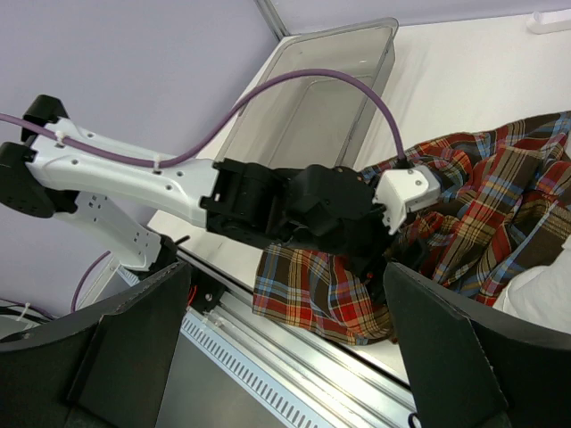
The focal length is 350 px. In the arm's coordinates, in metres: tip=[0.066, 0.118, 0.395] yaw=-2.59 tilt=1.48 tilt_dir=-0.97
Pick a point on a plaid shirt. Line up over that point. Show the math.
Plaid shirt: pixel (498, 223)
Spot straight below the gripper: (433, 387)
Gap right in the picture ~ 0.118 m
Gap up in the picture ~ 0.139 m
Picture right, in the arm's axes = (cos(yaw), sin(yaw)) = (cos(-2.59), sin(-2.59)) = (-0.852, -0.524)
Picture up, in the arm's axes = (-sin(yaw), cos(yaw)) = (0.524, -0.852)
Move = gap right * picture right + gap up * picture up = 0.118 * (-0.852, -0.524) + 0.139 * (0.524, -0.852) = (-0.028, -0.180) m
Goal = tip + move = (0.066, 0.118) + (-0.028, -0.180) = (0.038, -0.062) m
Distance to move = sqrt((-0.028)**2 + (-0.180)**2) = 0.182 m
Already lined up (within 0.02 m)? 0.182 >= 0.02, so no
